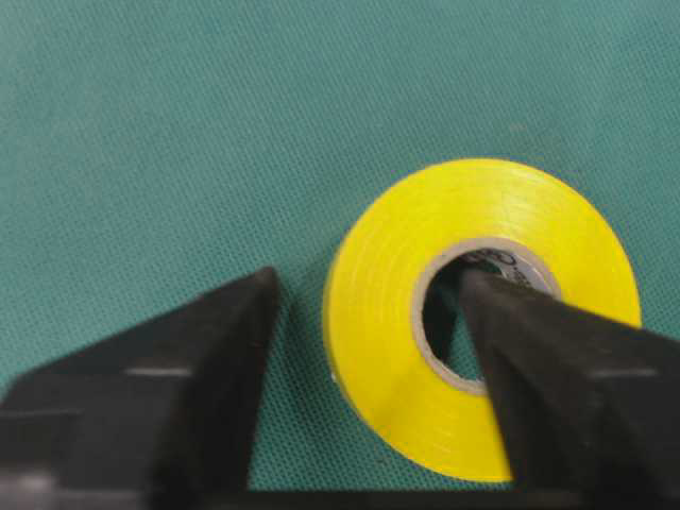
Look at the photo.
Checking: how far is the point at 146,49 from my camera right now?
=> 17.1 centimetres
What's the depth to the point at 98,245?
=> 16.6 centimetres
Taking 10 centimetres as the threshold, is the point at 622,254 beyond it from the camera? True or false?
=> True
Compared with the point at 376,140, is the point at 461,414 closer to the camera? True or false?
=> True
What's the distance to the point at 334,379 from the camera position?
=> 17.0 centimetres
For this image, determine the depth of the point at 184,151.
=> 17.0 centimetres
